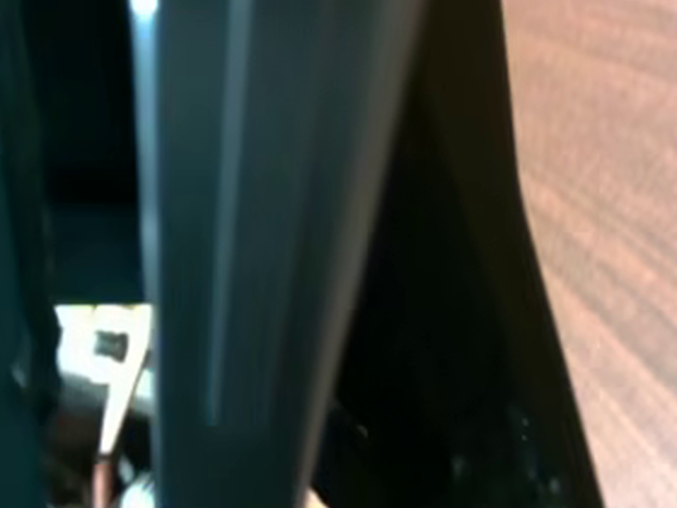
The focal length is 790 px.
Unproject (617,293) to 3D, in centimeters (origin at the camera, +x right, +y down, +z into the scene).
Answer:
(7.7, 1.1, 23.6)

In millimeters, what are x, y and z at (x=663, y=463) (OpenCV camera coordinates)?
(77, 51, 203)

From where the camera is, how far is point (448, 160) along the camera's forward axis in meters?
0.068

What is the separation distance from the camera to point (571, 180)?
27.2 centimetres

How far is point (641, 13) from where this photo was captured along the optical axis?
265 millimetres

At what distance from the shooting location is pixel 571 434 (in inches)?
2.42

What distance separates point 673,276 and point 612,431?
0.142ft

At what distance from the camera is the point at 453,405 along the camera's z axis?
0.223 ft

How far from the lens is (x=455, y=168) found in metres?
0.067

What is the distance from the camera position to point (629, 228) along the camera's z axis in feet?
0.784

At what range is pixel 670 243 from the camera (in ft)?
0.729

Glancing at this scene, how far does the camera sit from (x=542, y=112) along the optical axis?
0.991ft

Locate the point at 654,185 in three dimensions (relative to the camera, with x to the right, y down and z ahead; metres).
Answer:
(0.086, -0.019, 0.236)

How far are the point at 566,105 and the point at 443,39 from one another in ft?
0.745
